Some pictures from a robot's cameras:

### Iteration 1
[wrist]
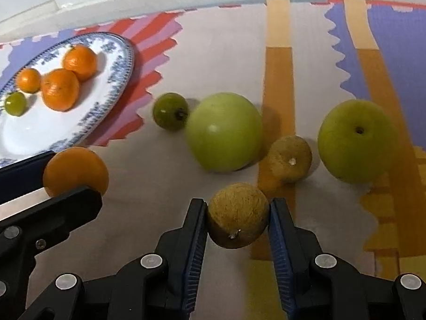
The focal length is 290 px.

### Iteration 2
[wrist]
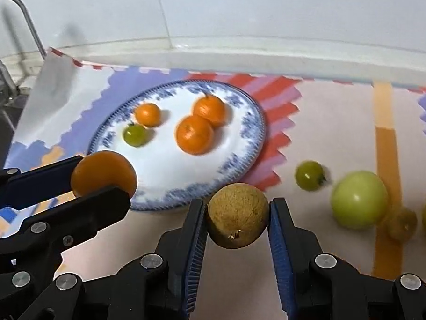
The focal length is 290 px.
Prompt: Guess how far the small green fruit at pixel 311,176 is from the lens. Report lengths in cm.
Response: 25.1 centimetres

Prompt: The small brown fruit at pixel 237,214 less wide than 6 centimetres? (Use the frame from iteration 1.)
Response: Yep

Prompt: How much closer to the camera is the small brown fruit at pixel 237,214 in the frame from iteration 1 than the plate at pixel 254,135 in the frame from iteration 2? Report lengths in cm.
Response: 20.5 centimetres

